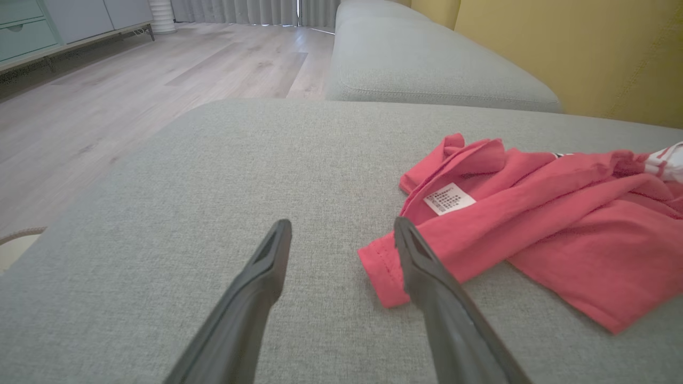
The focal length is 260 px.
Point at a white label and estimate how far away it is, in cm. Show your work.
Position in the image: (449, 199)
Endpoints: (432, 209), (464, 192)
Span in pixels = √((464 − 432)² + (209 − 192)²) = 36 px
Actual span ≈ 2.6 cm
Distance = focal length × actual span ÷ span in pixels = 260 × 2.6 ÷ 36 = 18.8 cm
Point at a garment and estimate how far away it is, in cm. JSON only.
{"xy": [574, 216], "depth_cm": 15.6}
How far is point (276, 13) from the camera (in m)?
3.071
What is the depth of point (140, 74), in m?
1.612
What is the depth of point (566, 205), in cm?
16.2
